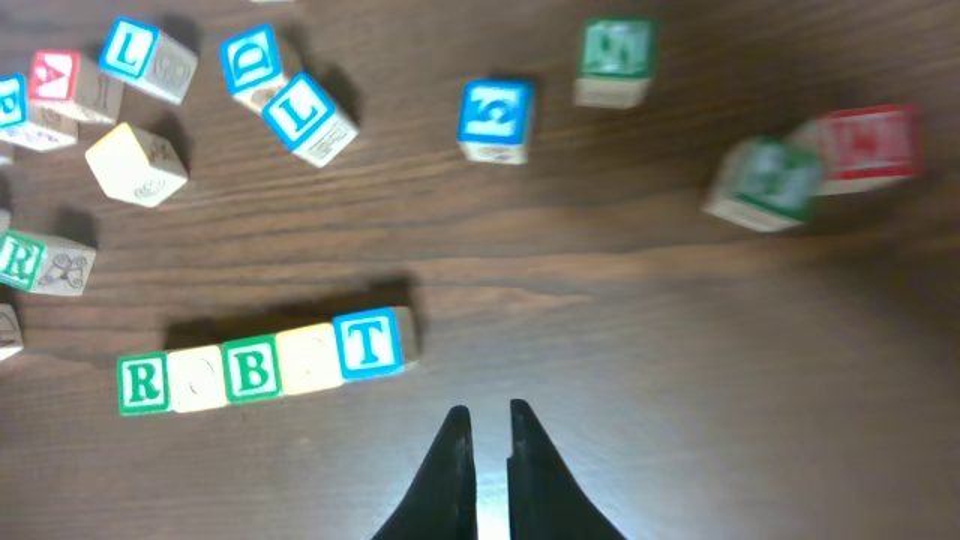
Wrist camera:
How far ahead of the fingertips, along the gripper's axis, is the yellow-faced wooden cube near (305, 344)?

around 123 mm

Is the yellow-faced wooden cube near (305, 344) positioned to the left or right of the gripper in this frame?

left

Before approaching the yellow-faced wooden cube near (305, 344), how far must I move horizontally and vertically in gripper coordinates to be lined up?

left: 82 mm, down: 58 mm

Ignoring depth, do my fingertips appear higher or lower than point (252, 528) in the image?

higher

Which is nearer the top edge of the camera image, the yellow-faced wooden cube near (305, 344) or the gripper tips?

the yellow-faced wooden cube near (305, 344)

